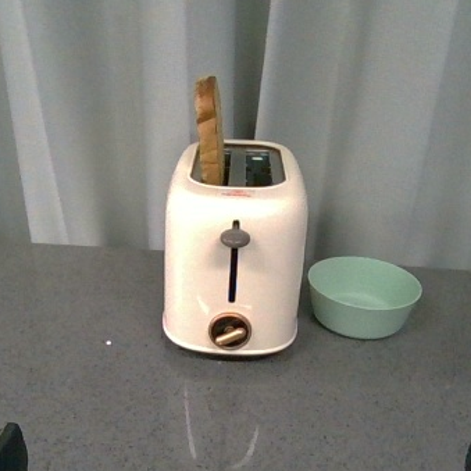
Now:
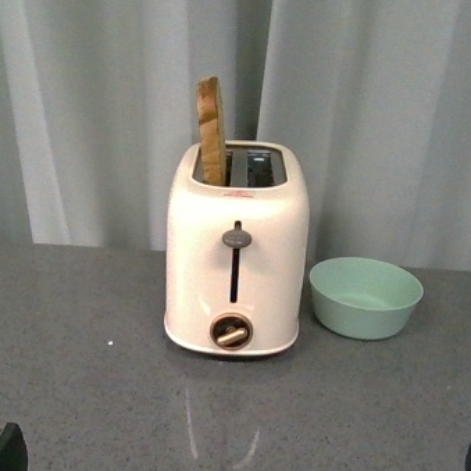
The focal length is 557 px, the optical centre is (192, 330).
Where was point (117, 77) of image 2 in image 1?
[115, 76]
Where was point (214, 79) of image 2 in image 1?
[212, 79]
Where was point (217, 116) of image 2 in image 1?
[215, 115]
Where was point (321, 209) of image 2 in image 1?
[320, 208]
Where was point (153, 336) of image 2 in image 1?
[151, 336]
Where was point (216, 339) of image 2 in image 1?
[214, 339]
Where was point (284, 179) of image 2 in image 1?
[282, 179]
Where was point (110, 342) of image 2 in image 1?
[108, 342]
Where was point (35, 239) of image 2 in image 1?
[33, 239]
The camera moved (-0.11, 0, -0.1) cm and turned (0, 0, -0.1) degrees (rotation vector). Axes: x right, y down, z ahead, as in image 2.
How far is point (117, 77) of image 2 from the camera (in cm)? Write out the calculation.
In image 1: (115, 76)
Lens distortion: small
Without the rotation = (115, 76) rotated by (0, 0, 0.1) degrees = (115, 76)
Parallax in x = 115 - 117 = -2 px, too small to triangulate
Depth ≈ 67.2 cm
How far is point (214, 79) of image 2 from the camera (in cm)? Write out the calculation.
In image 1: (212, 79)
Lens distortion: small
Without the rotation = (212, 79) rotated by (0, 0, 0.1) degrees = (212, 79)
Parallax in x = 212 - 214 = -2 px, too small to triangulate
Depth ≈ 51.6 cm
